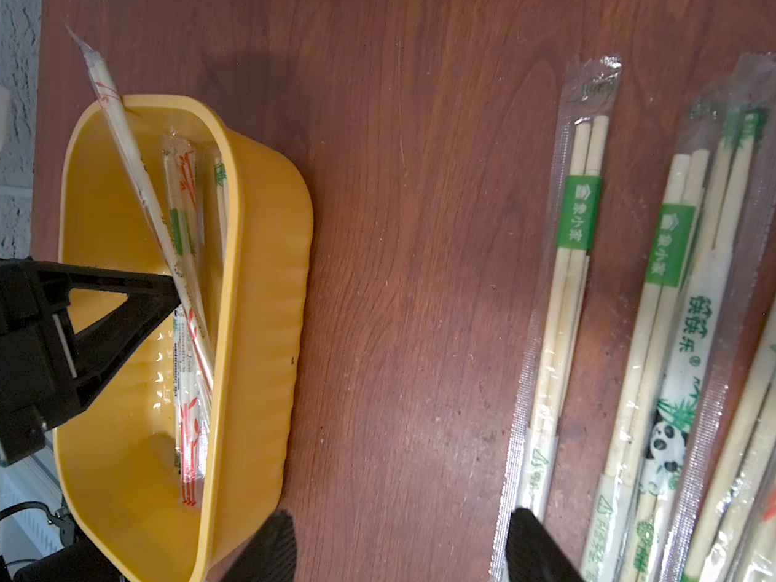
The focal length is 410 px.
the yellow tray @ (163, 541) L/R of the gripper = left
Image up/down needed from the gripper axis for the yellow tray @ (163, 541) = down
